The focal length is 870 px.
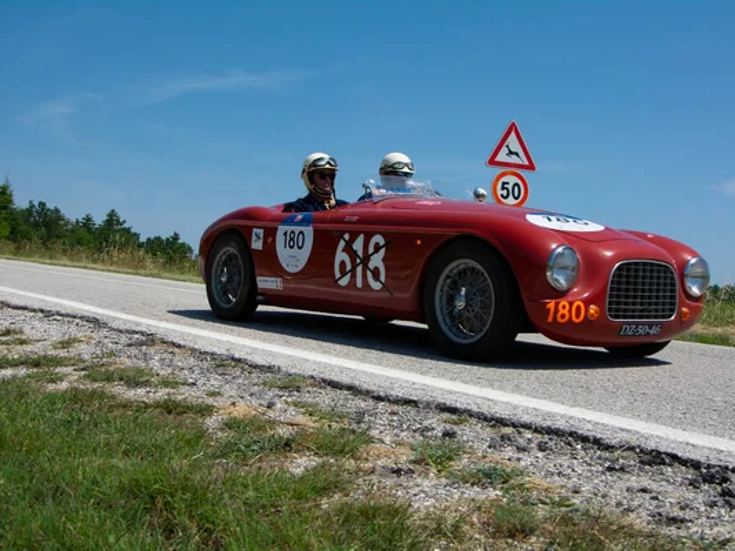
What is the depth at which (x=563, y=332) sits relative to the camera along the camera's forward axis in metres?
5.20

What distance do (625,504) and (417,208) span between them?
392cm

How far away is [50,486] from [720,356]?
533 cm

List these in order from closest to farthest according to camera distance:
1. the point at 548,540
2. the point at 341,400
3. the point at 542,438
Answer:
1. the point at 548,540
2. the point at 542,438
3. the point at 341,400

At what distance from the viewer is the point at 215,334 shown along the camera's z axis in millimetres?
6258

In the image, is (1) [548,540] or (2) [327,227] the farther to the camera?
(2) [327,227]

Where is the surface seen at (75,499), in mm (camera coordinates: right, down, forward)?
(-762, 584, 2272)

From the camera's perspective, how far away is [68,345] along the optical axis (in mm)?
5338

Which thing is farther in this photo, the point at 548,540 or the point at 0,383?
the point at 0,383

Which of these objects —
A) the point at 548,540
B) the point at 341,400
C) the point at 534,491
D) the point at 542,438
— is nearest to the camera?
the point at 548,540

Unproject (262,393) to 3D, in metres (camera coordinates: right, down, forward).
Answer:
(-0.48, 0.54, 4.01)

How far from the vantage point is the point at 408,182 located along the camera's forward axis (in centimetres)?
723

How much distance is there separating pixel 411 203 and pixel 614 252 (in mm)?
1675

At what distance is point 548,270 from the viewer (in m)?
5.13

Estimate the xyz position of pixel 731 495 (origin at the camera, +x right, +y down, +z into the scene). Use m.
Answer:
(1.13, 0.68, 2.68)

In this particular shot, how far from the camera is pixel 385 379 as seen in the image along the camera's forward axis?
450 cm

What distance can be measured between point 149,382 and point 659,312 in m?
3.34

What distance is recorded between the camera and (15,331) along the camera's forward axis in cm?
589

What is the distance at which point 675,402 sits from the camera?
428cm

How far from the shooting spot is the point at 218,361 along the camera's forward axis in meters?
4.91

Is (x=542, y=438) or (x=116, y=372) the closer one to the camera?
(x=542, y=438)

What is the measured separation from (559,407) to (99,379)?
214cm

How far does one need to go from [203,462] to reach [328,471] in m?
0.38
